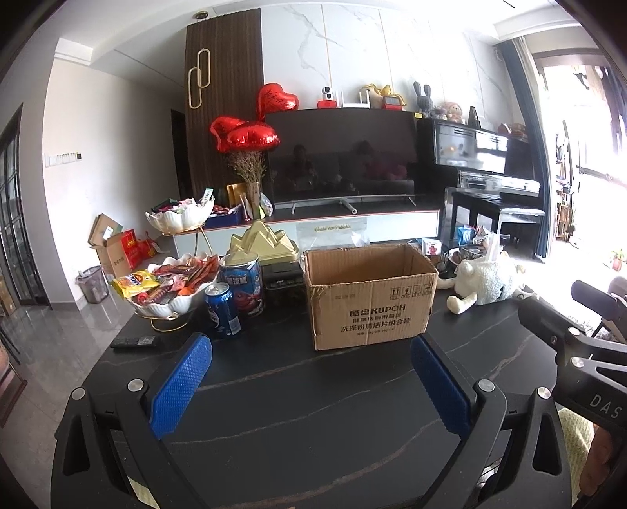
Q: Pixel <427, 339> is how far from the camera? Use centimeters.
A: 9.9 centimeters
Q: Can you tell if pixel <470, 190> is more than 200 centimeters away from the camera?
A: no
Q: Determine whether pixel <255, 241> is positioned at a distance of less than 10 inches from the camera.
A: no
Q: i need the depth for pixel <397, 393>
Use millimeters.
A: 336 millimeters
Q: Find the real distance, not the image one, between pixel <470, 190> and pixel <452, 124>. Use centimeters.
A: 58.3 centimeters
